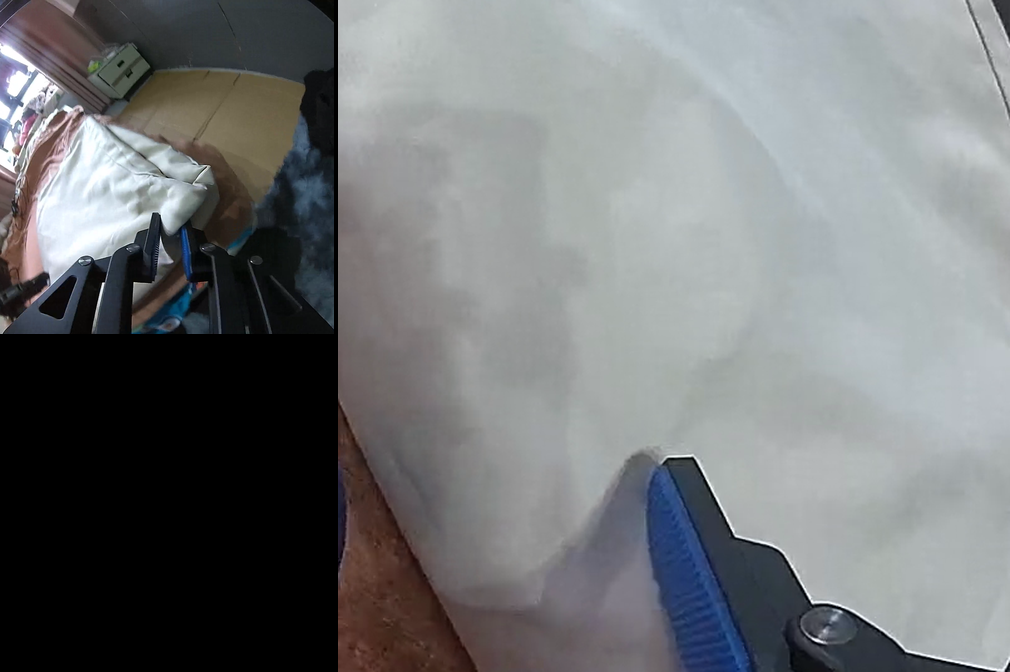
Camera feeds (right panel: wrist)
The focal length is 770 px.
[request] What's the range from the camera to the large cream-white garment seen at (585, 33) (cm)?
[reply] That's 13.7 cm.
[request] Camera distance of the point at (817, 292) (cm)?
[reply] Roughly 17.0 cm from the viewpoint.
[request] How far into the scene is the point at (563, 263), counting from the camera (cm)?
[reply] Around 12.8 cm.
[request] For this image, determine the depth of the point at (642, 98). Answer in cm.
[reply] About 14.3 cm.
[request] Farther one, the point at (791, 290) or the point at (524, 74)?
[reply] My answer is the point at (791, 290).
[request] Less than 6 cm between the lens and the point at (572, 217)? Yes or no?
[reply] No.
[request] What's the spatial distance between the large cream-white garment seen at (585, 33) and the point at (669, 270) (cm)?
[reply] Around 4.7 cm.
